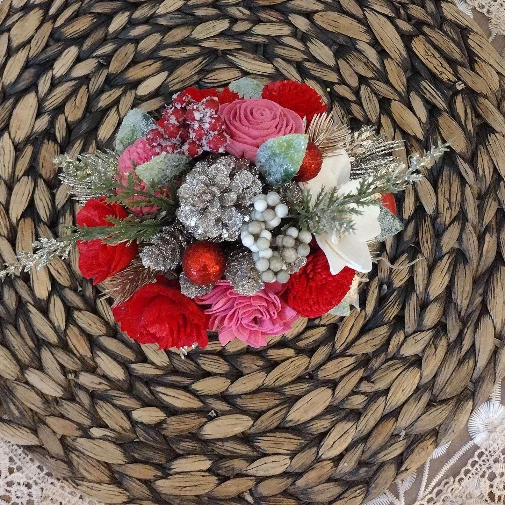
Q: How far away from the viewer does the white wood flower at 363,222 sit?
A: Around 43.7 centimetres
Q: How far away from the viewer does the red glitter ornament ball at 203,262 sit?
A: Around 41.9 centimetres
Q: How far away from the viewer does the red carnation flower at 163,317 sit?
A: Around 41.9 centimetres
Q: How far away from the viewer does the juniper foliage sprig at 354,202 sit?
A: Around 38.7 centimetres
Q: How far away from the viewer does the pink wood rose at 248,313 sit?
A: Around 45.0 centimetres
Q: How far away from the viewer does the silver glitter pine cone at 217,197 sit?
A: Around 41.2 centimetres
